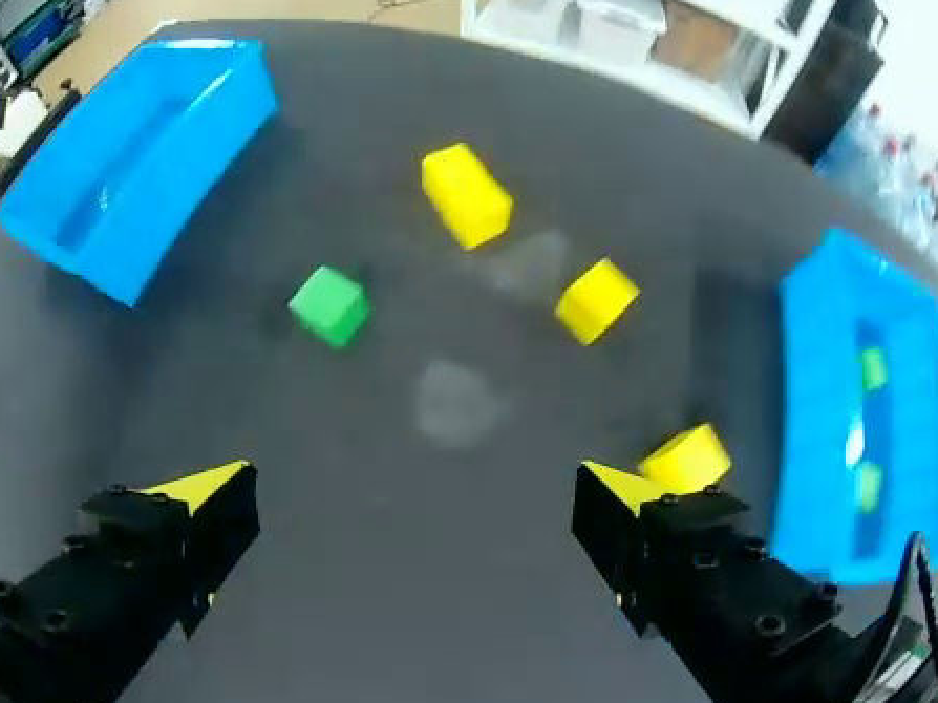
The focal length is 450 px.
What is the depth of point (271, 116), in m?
0.34
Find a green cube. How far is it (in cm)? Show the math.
Position in the image: (330, 305)
Edges: (311, 331), (354, 279)
Apparent size = √((354 - 311)² + (331 - 279)²) = 67 px
Actual size ≈ 3.7 cm
Depth = focal length × actual size / apparent size = 450 × 3.7 / 67 = 24.9 cm
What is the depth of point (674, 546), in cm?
6.2
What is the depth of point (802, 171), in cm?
32.0
